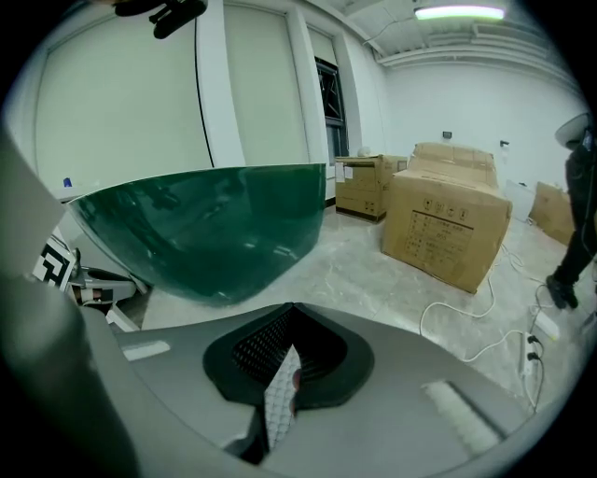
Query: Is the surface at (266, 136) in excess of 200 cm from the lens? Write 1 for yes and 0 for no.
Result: 0
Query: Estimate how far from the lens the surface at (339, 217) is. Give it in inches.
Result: About 50.8 in from the camera.
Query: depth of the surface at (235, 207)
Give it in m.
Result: 0.406 m.
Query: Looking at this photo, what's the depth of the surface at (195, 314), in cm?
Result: Approximately 55.1 cm.
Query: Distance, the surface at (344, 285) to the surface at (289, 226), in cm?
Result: Around 37.5 cm.
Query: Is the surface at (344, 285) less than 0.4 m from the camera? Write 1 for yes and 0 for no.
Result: 0
